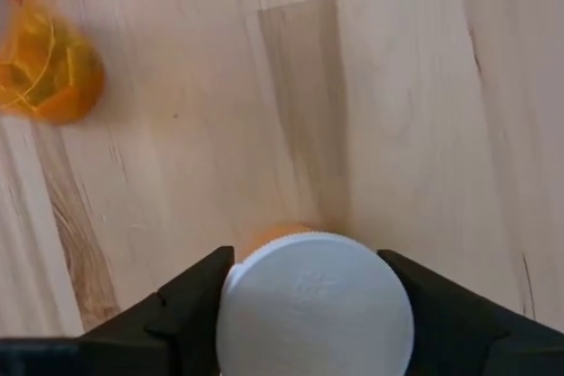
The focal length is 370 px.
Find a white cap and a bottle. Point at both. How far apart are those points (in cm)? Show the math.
White cap: at (316, 332), depth ≈ 7.8 cm
Bottle: at (7, 62), depth ≈ 9.3 cm
Offset across the image ≈ 10.1 cm
Depth offset = 9.3 − 7.8 = 1.5 cm
Distance = √(offset across the image² + depth offset²) = √(10.1² + 1.5²) = 10.2 cm
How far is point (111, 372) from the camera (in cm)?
4.1
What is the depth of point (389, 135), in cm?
14.4
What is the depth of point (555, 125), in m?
0.147
